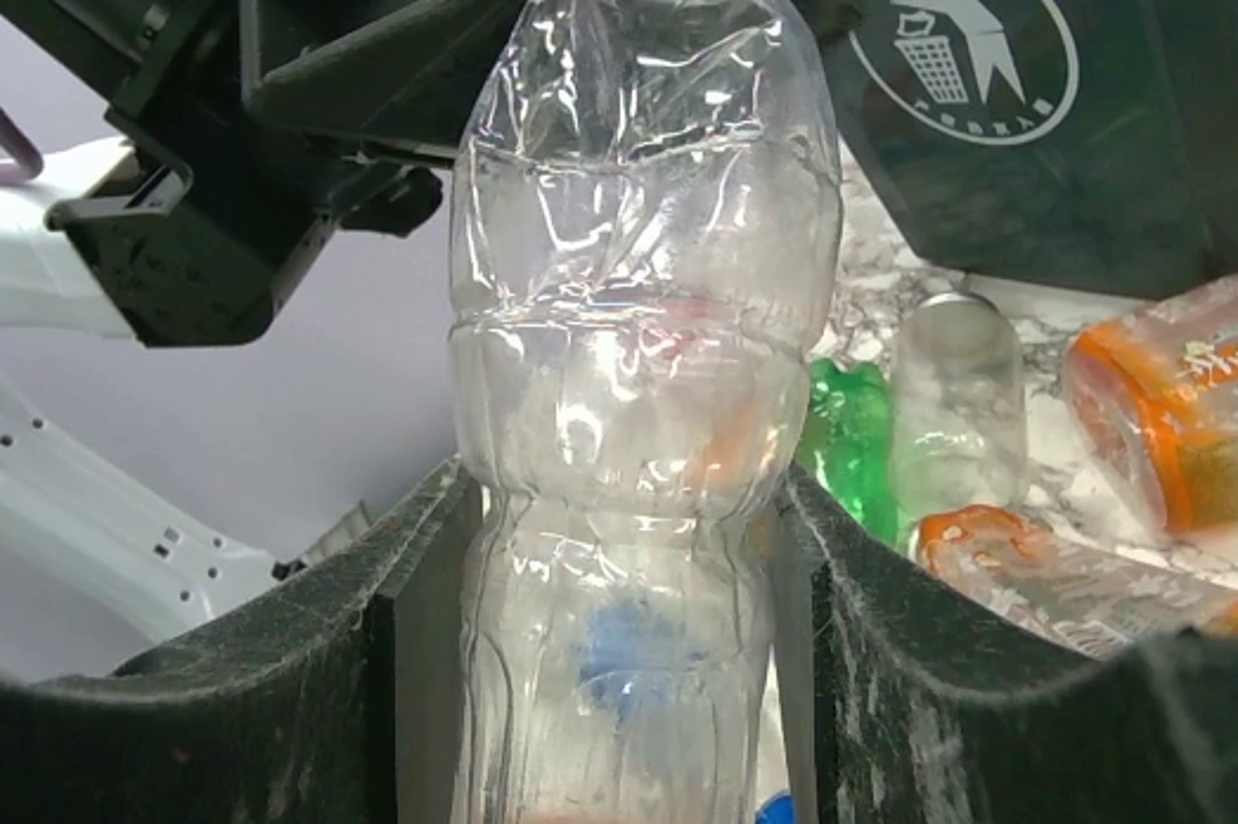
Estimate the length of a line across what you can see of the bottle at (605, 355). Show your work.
Real size ≈ 5.2 cm
Endpoints: (452, 353), (807, 358)
Size in the image = sqrt((807 - 452)^2 + (358 - 353)^2) = 355 px
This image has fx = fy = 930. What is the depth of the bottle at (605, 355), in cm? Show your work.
Distance = focal length * real size / size in the image = 930 * 5.2 / 355 = 13.6 cm
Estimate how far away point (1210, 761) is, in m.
0.031
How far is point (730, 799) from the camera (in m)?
0.124
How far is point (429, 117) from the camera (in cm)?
17.4
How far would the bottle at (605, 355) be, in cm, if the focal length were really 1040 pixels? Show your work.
Distance = focal length * real size / size in the image = 1040 * 5.2 / 355 = 15.2 cm
